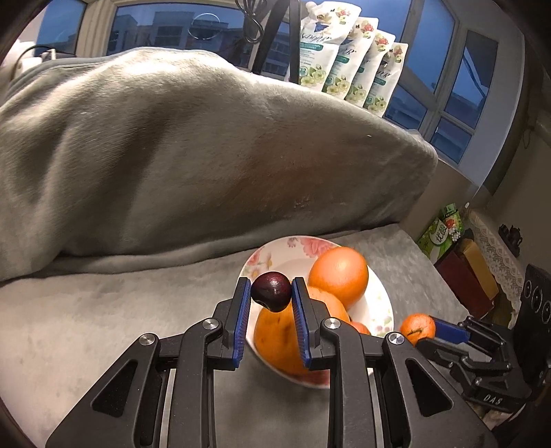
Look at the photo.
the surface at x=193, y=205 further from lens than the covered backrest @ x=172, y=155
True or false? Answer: True.
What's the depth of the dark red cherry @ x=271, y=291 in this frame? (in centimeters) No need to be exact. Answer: 11
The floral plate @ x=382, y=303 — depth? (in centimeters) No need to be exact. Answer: 21
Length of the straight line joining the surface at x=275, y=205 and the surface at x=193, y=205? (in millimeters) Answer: 95
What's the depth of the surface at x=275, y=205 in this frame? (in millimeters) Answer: 240
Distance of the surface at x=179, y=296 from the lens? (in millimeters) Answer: 190
